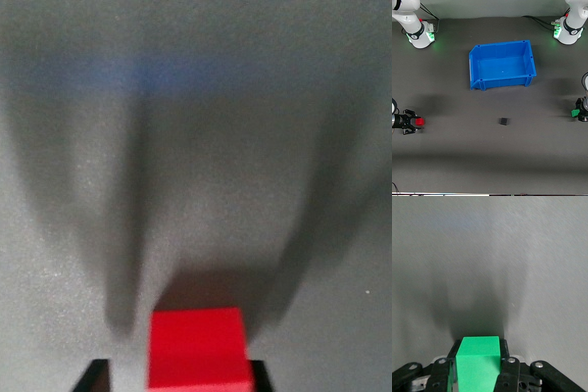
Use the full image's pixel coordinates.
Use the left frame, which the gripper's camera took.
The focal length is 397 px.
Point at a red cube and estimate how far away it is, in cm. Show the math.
Location: (198, 373)
Opposite edges: (148, 377), (250, 370)
Size in pixels = √((250 - 148)² + (377 - 370)²) = 102 px
Physical size ≈ 3.4 cm
Distance = focal length × physical size / size in pixels = 397 × 3.4 / 102 = 13.2 cm
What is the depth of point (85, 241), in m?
0.134
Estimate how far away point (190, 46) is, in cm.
10.1
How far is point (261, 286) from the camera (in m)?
0.150
